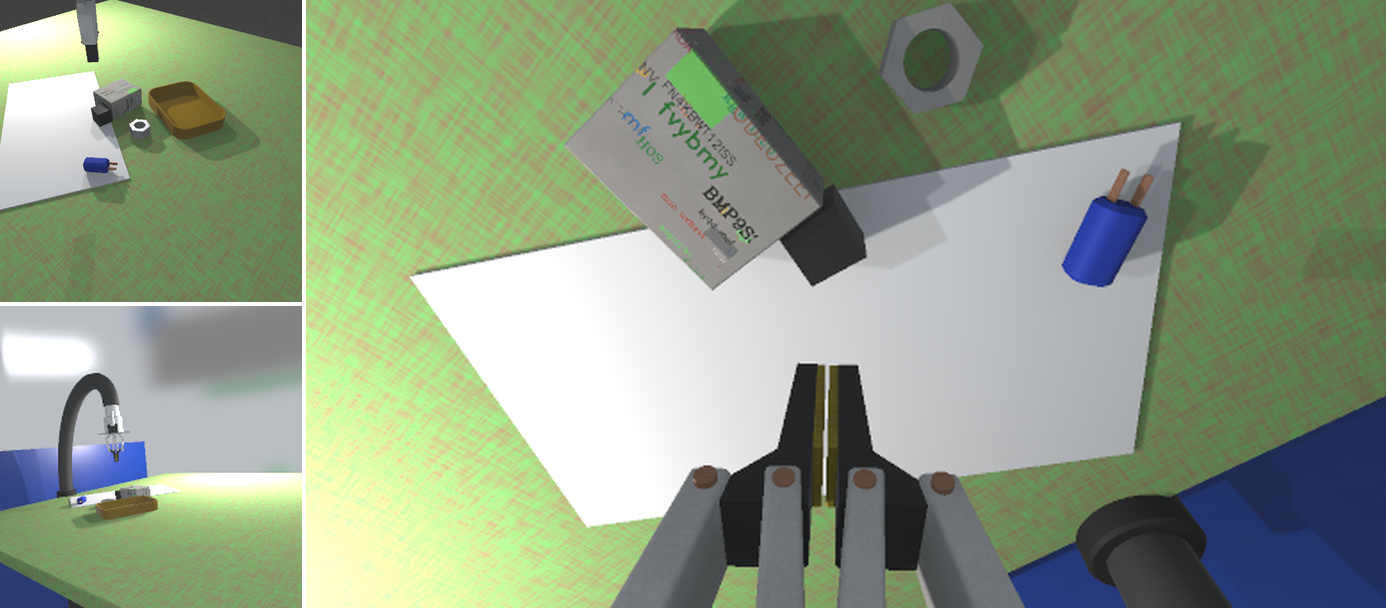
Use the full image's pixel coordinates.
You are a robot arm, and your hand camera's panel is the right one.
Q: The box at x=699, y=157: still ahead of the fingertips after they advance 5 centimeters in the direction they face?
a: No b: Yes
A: b
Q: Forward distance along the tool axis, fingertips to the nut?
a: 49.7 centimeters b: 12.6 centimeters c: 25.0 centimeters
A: b
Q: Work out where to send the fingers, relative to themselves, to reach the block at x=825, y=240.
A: 0.3 centimeters left, 0.6 centimeters up and 11.1 centimeters forward
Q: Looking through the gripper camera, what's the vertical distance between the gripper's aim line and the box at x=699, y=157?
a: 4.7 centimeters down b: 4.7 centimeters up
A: b
